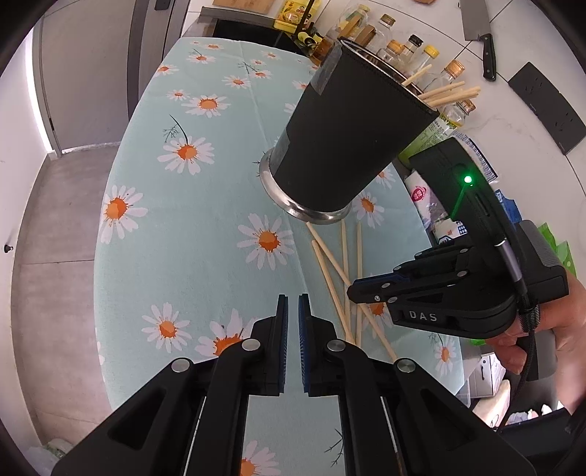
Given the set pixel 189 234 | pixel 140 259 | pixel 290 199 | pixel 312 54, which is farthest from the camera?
pixel 312 54

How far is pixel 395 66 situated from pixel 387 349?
21.26 inches

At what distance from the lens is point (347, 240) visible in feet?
0.816

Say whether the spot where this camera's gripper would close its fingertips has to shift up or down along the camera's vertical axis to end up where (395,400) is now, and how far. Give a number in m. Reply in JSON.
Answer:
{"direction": "down", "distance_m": 0.018}

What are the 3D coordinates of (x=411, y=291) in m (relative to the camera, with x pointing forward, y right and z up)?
(0.137, 0.079, -0.032)

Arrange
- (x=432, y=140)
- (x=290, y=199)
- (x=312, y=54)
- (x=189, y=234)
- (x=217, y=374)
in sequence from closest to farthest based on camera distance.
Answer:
1. (x=217, y=374)
2. (x=189, y=234)
3. (x=290, y=199)
4. (x=432, y=140)
5. (x=312, y=54)

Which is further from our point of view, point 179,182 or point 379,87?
point 179,182

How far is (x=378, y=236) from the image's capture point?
0.275 metres

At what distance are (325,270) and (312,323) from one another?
0.125 m

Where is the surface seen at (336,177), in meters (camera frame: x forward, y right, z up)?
(0.191, 0.037, 0.059)

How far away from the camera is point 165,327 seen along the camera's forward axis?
14.1cm

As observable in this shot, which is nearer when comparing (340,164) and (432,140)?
(340,164)

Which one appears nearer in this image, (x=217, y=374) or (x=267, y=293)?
(x=217, y=374)

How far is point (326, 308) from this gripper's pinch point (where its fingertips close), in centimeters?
8.2

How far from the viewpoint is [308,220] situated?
23.6 centimetres

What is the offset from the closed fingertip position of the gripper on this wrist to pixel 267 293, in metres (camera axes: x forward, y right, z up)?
(0.057, -0.023, -0.006)

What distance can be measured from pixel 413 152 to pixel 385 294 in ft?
1.168

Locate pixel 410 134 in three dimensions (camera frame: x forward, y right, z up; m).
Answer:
(0.145, 0.091, 0.086)

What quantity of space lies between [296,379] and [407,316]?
0.105 meters

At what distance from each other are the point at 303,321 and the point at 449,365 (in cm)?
30.2

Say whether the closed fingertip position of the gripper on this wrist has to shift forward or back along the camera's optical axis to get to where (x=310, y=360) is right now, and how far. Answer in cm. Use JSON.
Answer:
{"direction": "back", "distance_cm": 5.7}

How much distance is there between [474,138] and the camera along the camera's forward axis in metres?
0.298

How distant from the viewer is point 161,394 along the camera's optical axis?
0.053 meters

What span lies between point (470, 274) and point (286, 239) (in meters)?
0.161

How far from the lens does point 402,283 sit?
0.152 metres

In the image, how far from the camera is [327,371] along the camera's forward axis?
0.229 feet

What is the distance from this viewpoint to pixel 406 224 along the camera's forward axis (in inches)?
12.41
